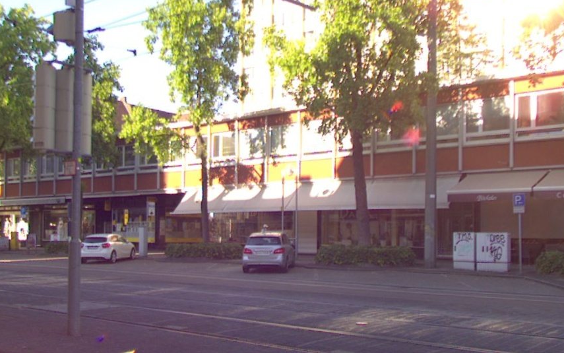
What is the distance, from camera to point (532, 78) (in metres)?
28.1

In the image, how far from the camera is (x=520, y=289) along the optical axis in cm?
2124

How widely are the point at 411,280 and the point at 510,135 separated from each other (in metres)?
8.46

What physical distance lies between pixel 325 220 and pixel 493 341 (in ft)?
93.3

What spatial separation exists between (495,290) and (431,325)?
37.0 ft

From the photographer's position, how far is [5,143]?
45749mm

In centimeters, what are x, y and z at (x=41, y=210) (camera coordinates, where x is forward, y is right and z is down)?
(5000, -1872, 258)

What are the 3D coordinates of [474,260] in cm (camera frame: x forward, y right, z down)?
(2511, 721, 309)

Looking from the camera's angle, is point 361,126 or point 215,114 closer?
point 361,126

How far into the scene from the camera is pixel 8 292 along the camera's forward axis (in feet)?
51.2

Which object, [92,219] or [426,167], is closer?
[426,167]

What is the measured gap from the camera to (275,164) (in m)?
36.7

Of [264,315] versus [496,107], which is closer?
[264,315]

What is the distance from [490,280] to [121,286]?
42.9ft

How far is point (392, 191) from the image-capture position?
3210 centimetres

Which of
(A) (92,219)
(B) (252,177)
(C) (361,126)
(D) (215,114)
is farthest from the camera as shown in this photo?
(A) (92,219)

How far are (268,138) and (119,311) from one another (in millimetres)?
25639

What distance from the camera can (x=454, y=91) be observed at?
30286 millimetres

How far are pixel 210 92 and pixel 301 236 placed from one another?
968 centimetres

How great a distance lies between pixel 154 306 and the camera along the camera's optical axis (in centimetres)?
1289

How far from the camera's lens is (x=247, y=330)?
31.1 ft

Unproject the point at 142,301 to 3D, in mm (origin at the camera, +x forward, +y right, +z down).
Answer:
(14053, -3058, 2654)

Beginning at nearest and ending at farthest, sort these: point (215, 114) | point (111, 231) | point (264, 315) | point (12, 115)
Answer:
point (264, 315)
point (215, 114)
point (12, 115)
point (111, 231)
